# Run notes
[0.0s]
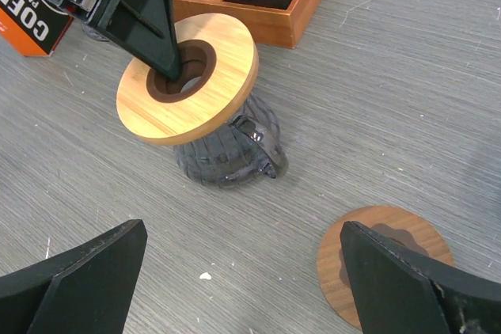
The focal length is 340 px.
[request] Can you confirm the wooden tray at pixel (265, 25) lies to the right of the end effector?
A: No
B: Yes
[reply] B
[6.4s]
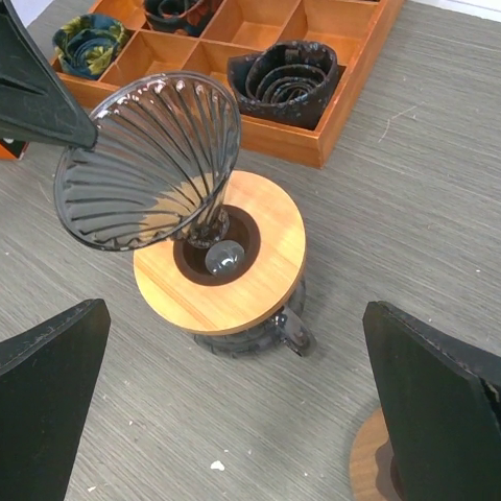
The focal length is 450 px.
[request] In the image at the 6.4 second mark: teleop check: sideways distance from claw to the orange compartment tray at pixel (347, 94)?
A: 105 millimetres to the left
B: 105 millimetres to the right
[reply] B
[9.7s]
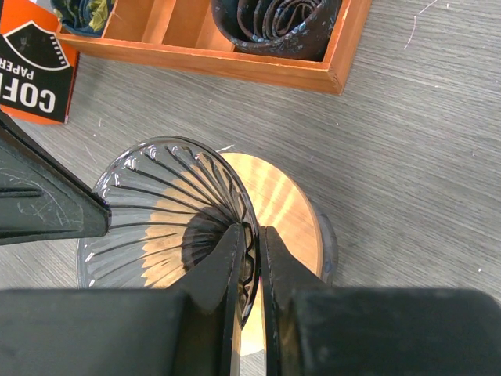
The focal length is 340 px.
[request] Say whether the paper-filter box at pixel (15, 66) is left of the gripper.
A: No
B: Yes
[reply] B
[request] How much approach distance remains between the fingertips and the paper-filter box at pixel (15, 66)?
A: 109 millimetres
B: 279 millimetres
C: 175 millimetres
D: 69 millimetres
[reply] B
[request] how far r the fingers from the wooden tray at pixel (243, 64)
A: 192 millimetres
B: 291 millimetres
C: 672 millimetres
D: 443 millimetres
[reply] A
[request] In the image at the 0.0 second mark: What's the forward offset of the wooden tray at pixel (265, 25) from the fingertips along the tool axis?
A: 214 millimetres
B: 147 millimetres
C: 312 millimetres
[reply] C
